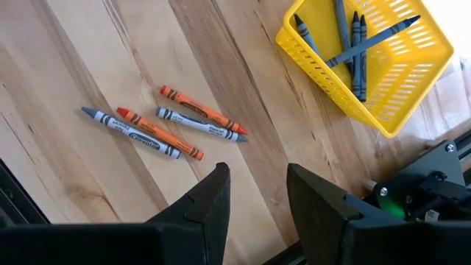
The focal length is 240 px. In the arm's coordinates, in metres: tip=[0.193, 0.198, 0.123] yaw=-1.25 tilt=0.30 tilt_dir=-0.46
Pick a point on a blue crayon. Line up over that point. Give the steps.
Blue crayon: at (405, 24)
Going straight down, the gripper lands at: (223, 132)
Error right in the image ≈ 0.168 m
Error up in the image ≈ 0.103 m
Image right, in the arm's axes = (cos(yaw), sin(yaw)) = (cos(-1.25), sin(-1.25)) = (0.315, -0.949)
Image up, in the arm's axes = (-sin(yaw), cos(yaw)) = (0.949, 0.315)
Move = error right * image right + error up * image up = 0.168 * (0.315, -0.949) + 0.103 * (0.949, 0.315) = (0.151, -0.127) m
New position = tip + move = (0.193, 0.198) + (0.151, -0.127) = (0.344, 0.071) m
Length of the move = sqrt(0.151^2 + (-0.127)^2) = 0.197 m
Lined up already (within 0.02 m)? 0.197 >= 0.02, so no
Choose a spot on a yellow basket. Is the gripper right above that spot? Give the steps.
Yellow basket: at (408, 59)
Going straight down, the gripper lands at: (223, 132)
Error right in the image ≈ 0.205 m
Error up in the image ≈ 0.077 m
Image right, in the arm's axes = (cos(yaw), sin(yaw)) = (cos(-1.25), sin(-1.25)) = (0.315, -0.949)
Image up, in the arm's axes = (-sin(yaw), cos(yaw)) = (0.949, 0.315)
Move = error right * image right + error up * image up = 0.205 * (0.315, -0.949) + 0.077 * (0.949, 0.315) = (0.138, -0.170) m
New position = tip + move = (0.193, 0.198) + (0.138, -0.170) = (0.331, 0.028) m
Length of the move = sqrt(0.138^2 + (-0.170)^2) = 0.219 m
Lined up (within 0.02 m)? 0.219 >= 0.02, so no
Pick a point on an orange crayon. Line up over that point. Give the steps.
Orange crayon: at (175, 96)
Going straight down, the gripper lands at: (223, 132)
Error right in the image ≈ -0.044 m
Error up in the image ≈ 0.036 m
Image right, in the arm's axes = (cos(yaw), sin(yaw)) = (cos(-1.25), sin(-1.25)) = (0.315, -0.949)
Image up, in the arm's axes = (-sin(yaw), cos(yaw)) = (0.949, 0.315)
Move = error right * image right + error up * image up = -0.044 * (0.315, -0.949) + 0.036 * (0.949, 0.315) = (0.020, 0.053) m
New position = tip + move = (0.193, 0.198) + (0.020, 0.053) = (0.213, 0.251) m
Length of the move = sqrt(0.020^2 + 0.053^2) = 0.057 m
Lined up already (within 0.02 m)? 0.057 >= 0.02, so no
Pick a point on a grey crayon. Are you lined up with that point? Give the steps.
Grey crayon: at (342, 25)
Going straight down, the gripper lands at: (223, 132)
Error right in the image ≈ 0.126 m
Error up in the image ≈ 0.110 m
Image right, in the arm's axes = (cos(yaw), sin(yaw)) = (cos(-1.25), sin(-1.25)) = (0.315, -0.949)
Image up, in the arm's axes = (-sin(yaw), cos(yaw)) = (0.949, 0.315)
Move = error right * image right + error up * image up = 0.126 * (0.315, -0.949) + 0.110 * (0.949, 0.315) = (0.144, -0.085) m
New position = tip + move = (0.193, 0.198) + (0.144, -0.085) = (0.337, 0.113) m
Length of the move = sqrt(0.144^2 + (-0.085)^2) = 0.167 m
Lined up (within 0.02 m)? 0.167 >= 0.02, so no
